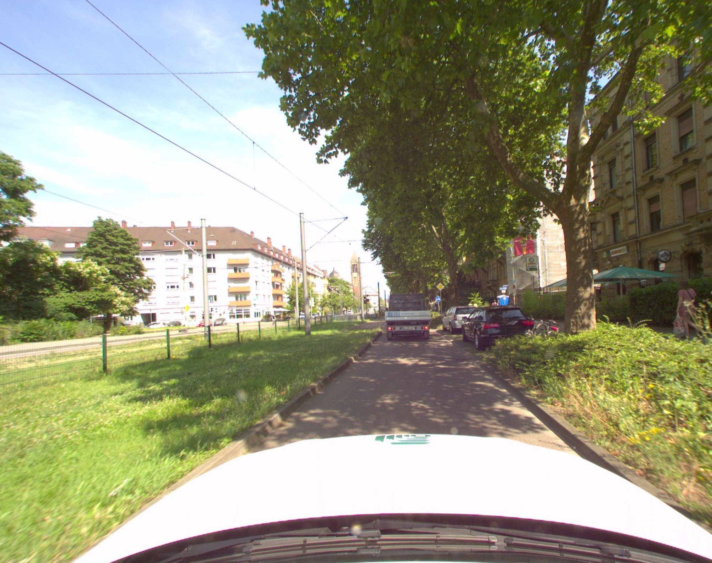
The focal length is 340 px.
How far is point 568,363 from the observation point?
5.24 meters

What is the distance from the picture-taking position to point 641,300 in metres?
12.4

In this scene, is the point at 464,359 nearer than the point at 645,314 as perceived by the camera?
Yes

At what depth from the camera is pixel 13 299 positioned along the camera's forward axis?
138 ft

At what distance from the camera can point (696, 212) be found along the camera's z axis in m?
16.5

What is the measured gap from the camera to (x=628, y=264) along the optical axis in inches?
844

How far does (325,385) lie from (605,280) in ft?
70.3

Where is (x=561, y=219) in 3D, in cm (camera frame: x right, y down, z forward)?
(469, -139, 737)

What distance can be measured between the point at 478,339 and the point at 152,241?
80.0 m

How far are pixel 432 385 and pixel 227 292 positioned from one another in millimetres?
73587

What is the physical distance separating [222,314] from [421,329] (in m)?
66.3

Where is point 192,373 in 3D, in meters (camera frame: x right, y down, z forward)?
(-4.22, 2.42, 9.52)

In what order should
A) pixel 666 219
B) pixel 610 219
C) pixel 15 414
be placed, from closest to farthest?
pixel 15 414 → pixel 666 219 → pixel 610 219

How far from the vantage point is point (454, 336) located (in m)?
17.0

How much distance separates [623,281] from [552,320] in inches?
672

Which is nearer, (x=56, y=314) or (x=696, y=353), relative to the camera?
(x=696, y=353)

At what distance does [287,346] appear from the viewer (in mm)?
15258

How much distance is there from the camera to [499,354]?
22.5 feet

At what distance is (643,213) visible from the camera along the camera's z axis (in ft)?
66.0

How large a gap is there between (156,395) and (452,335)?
13.9 metres

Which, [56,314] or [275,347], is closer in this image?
[275,347]

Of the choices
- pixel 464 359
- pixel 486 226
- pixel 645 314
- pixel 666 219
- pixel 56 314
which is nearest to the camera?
pixel 464 359

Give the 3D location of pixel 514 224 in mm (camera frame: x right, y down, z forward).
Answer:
(5080, -1797, 10492)
